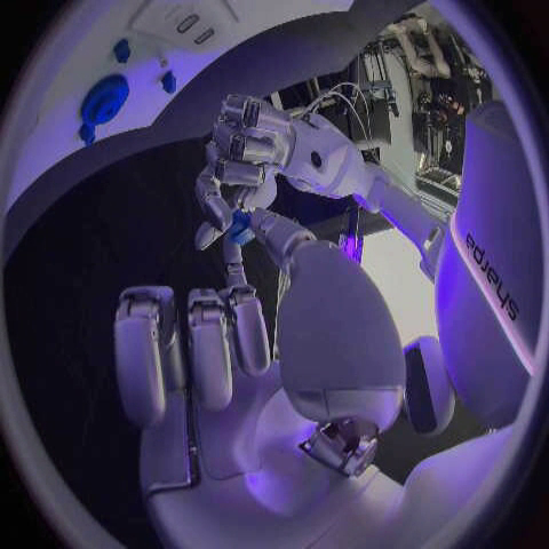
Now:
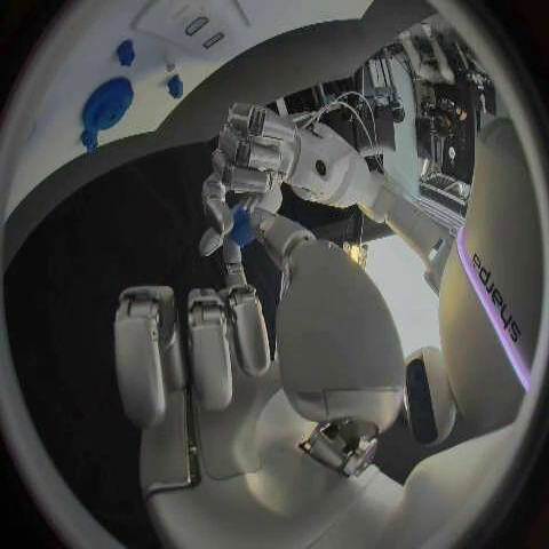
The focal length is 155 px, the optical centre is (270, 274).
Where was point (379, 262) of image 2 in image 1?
[373, 253]
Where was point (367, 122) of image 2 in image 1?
[362, 116]
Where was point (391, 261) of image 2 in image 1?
[387, 254]
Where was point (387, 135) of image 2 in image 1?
[382, 128]
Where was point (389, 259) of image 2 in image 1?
[385, 251]
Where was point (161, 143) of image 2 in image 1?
[156, 139]
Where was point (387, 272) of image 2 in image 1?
[383, 265]
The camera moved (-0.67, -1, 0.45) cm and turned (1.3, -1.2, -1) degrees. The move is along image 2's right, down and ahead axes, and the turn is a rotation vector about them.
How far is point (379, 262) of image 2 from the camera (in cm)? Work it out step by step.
Match in image 1: (373, 253)
Lens distortion: too large to triangulate
Depth by eye ≈ 193.7 cm
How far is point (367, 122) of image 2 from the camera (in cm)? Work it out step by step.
Match in image 1: (362, 116)
Lens distortion: too large to triangulate
Depth by eye ≈ 86.4 cm
